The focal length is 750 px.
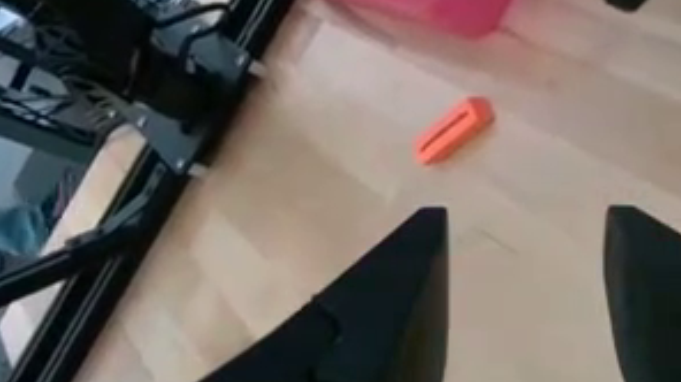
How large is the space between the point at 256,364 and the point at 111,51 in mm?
603

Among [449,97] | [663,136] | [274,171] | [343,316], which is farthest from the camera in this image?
[274,171]

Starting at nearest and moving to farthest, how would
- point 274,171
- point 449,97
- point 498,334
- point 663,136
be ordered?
point 663,136
point 498,334
point 449,97
point 274,171

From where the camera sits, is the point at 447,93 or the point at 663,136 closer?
the point at 663,136

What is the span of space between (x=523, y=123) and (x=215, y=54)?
0.342 metres

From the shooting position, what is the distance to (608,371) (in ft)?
1.241

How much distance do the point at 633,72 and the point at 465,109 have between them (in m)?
0.115

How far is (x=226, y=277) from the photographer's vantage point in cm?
63.6

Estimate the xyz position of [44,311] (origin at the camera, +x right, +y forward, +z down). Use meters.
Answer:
(-0.292, 0.829, 0.118)

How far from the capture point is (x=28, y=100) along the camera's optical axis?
6.483ft

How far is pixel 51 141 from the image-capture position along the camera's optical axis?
1957 millimetres

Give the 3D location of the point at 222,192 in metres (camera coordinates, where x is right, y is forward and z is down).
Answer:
(-0.100, 0.680, -0.001)

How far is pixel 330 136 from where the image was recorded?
59.8 centimetres

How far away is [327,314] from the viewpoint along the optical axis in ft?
0.246

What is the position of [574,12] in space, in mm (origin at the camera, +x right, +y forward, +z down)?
(151, 460, -115)

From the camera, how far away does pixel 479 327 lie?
44.3cm

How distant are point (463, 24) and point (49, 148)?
1.667 metres

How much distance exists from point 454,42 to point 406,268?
1.534ft

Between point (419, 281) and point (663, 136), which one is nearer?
point (419, 281)

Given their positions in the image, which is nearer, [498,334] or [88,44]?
[498,334]

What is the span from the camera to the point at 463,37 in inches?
20.55

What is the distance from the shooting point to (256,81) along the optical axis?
2.292 ft

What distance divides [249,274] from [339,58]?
18.7 centimetres
